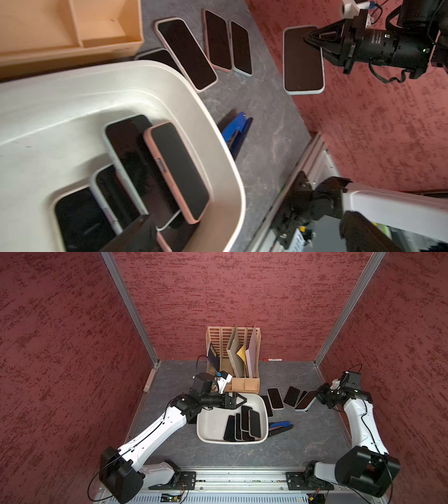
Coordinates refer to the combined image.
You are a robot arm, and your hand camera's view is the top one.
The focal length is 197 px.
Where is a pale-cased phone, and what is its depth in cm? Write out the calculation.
Position in the image: (304, 60)
Endpoints: (282, 61), (322, 58)
Size in the image = sqrt((322 - 282)^2 + (61 - 58)^2) = 40 px
Physical size ≈ 7.5 cm
Distance = focal length * physical size / size in the image = 197 * 7.5 / 40 = 36.9 cm
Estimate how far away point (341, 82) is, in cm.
64.8
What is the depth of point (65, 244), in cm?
21.6
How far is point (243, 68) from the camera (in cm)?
53.3
